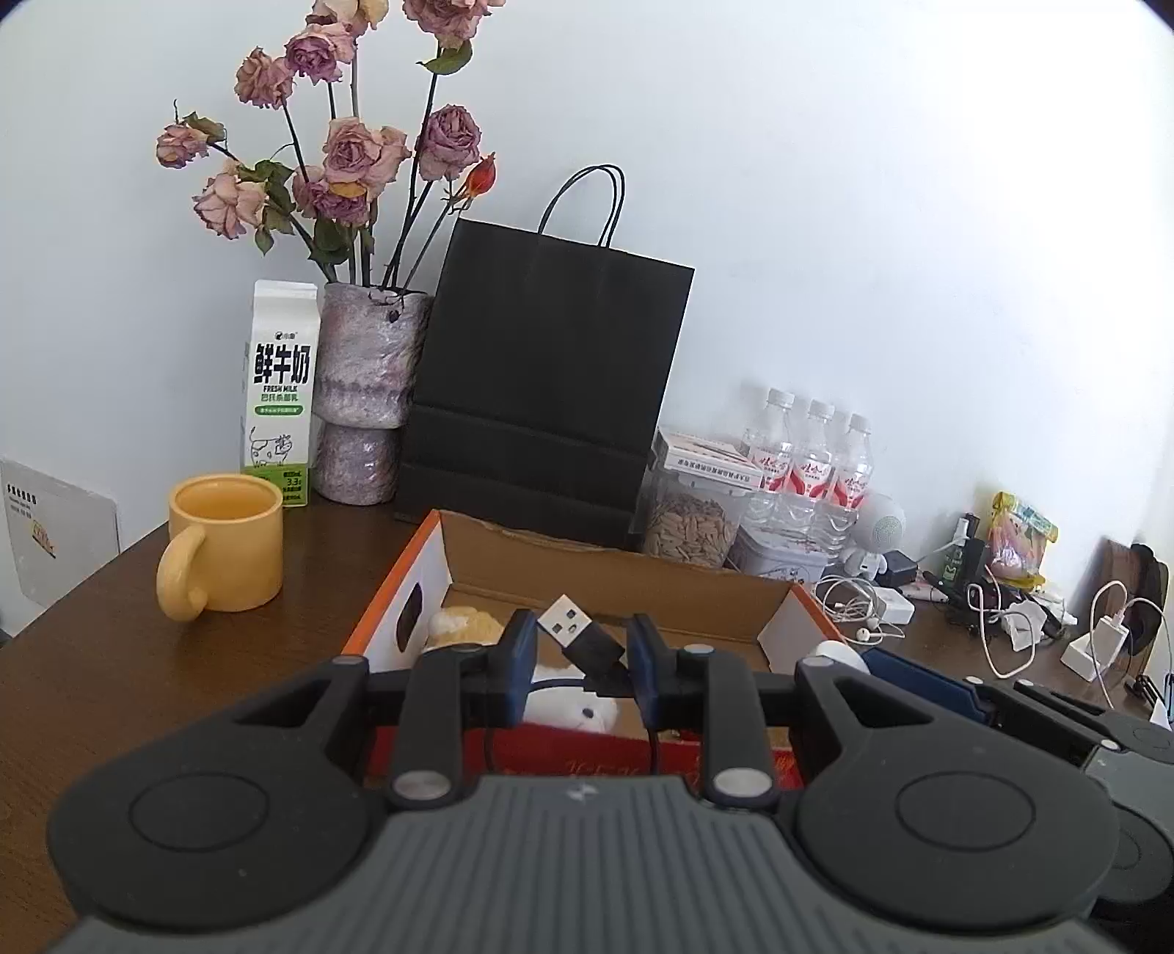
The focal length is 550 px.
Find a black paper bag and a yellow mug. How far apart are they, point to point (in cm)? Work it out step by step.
Black paper bag: pixel (551, 382), depth ≈ 54.3 cm
Yellow mug: pixel (228, 540), depth ≈ 32.1 cm
Offset across the image ≈ 25.7 cm
Depth offset = 54.3 − 32.1 = 22.2 cm
Distance = √(offset across the image² + depth offset²) = √(25.7² + 22.2²) = 34.0 cm
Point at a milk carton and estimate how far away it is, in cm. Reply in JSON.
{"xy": [283, 397], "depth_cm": 48.1}
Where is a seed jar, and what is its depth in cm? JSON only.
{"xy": [690, 529], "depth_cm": 58.3}
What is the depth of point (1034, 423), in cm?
68.9
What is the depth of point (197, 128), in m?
0.37
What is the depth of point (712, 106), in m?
0.55
